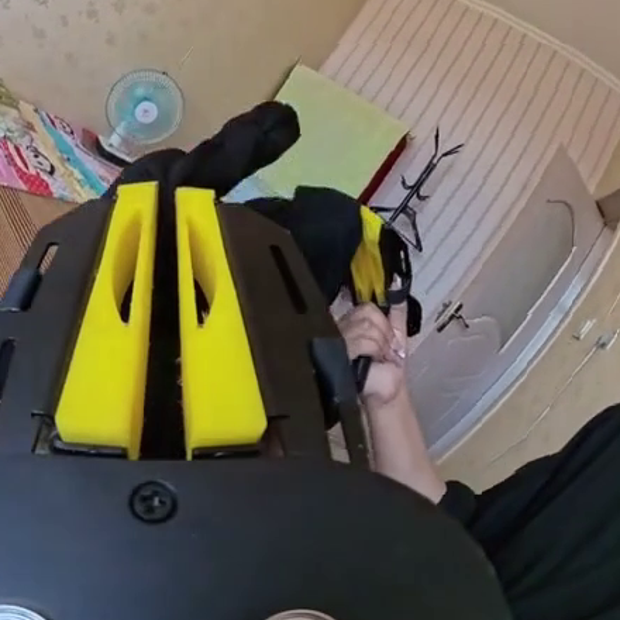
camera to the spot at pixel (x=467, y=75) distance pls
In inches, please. 102.5 inches.
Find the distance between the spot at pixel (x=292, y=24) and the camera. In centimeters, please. 224.8 centimeters.
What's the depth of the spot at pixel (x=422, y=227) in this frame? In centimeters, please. 274.9 centimeters.
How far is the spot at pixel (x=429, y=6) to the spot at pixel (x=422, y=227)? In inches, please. 70.8 inches.
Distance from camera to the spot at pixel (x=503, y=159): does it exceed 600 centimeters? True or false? False.
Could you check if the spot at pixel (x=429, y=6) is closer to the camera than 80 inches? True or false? False.
